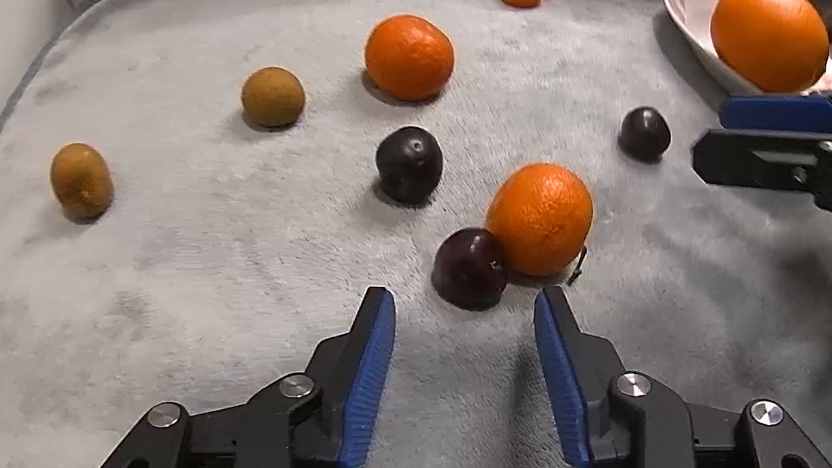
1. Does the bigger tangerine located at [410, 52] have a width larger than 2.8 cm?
yes
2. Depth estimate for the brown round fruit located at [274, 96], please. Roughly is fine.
17 cm
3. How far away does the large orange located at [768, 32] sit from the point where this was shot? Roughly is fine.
19 cm
